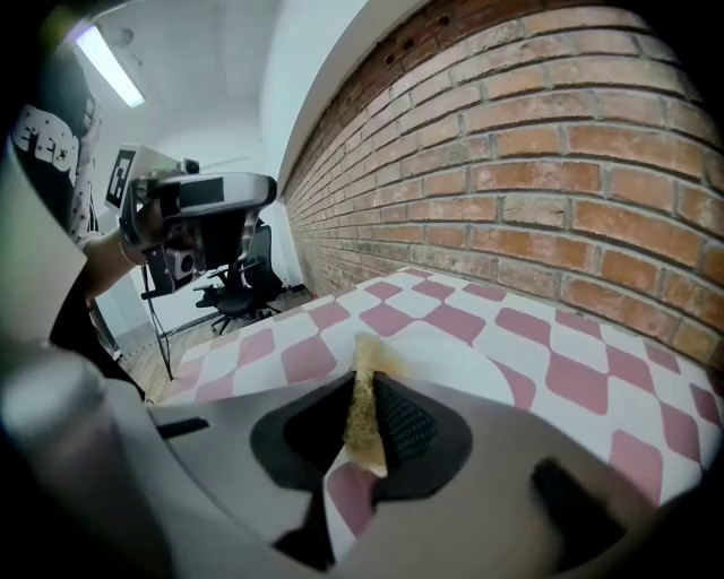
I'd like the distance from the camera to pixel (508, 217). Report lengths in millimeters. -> 241 mm
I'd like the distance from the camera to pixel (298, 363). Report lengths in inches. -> 8.2 in
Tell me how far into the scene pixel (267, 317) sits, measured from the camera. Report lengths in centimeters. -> 167.6 cm
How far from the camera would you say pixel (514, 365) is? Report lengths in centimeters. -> 14.6 cm
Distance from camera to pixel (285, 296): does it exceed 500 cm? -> nope
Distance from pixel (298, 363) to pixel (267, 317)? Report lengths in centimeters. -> 177.0 cm
